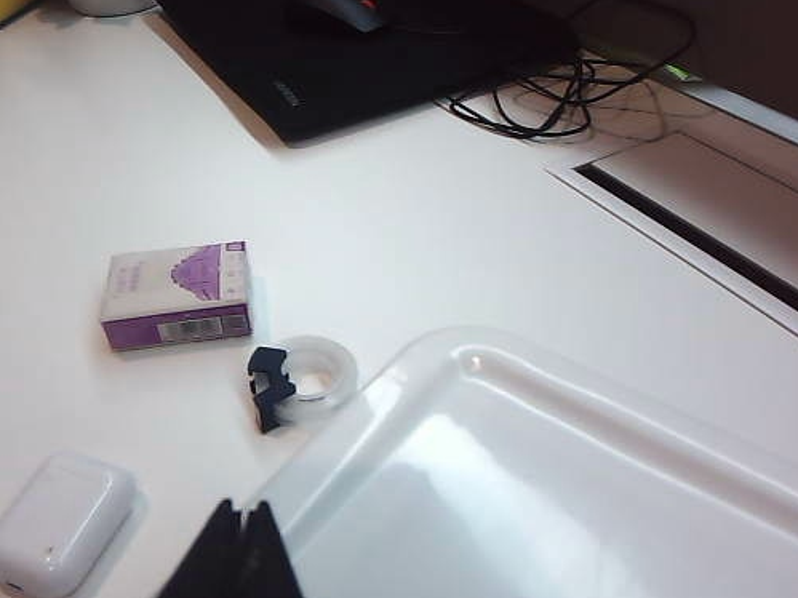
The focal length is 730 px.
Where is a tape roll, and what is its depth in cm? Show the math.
Location: (322, 370)
Edge pixels: (290, 378), (357, 382)
Size in the image = sqrt((357 - 290)**2 + (382 - 378)**2) = 67 px
Actual size ~ 3.2 cm
Depth = focal length * actual size / size in the image = 730 * 3.2 / 67 = 34.9 cm
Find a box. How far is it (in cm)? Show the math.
Location: (175, 295)
Edge pixels: (102, 304), (247, 288)
Size in the image = sqrt((247 - 102)**2 + (304 - 288)**2) = 146 px
Actual size ~ 7.3 cm
Depth = focal length * actual size / size in the image = 730 * 7.3 / 146 = 36.5 cm
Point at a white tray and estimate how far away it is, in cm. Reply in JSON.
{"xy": [494, 490], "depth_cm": 29.5}
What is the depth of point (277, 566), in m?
0.084
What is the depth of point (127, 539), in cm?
29.2
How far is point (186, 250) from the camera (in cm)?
39.6
